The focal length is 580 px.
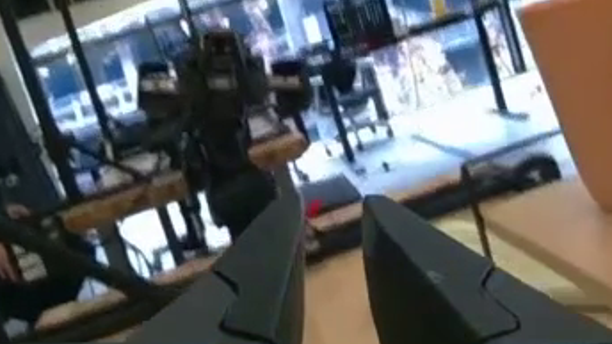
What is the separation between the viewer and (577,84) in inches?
11.83

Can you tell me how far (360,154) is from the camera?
15.017ft

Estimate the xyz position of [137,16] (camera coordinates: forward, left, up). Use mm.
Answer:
(4251, 1271, 1169)

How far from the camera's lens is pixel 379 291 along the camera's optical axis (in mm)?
98

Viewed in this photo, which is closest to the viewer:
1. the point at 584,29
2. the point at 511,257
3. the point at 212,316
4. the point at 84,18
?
the point at 212,316

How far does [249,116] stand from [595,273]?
421 mm

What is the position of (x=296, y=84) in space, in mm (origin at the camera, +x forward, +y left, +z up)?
(646, 11, 99)

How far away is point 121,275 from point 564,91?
61.7 centimetres

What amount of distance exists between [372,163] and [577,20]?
421.6cm

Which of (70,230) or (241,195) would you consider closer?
(241,195)

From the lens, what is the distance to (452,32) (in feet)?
14.726

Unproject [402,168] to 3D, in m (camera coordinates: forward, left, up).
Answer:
(4.229, -0.698, 0.033)

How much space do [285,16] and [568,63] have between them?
4.228 meters

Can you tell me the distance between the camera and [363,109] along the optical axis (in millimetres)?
4533

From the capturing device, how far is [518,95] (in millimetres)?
4567

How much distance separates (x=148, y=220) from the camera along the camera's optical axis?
1.826 m

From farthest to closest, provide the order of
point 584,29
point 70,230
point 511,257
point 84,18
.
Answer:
point 84,18 → point 70,230 → point 511,257 → point 584,29

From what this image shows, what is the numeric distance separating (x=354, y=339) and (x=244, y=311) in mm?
541

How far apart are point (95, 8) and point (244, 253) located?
4.607 meters

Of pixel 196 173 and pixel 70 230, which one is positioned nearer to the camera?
pixel 196 173

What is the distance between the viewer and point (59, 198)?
2012mm

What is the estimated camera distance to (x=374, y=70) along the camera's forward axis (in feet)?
14.673

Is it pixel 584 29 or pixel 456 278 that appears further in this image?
pixel 584 29
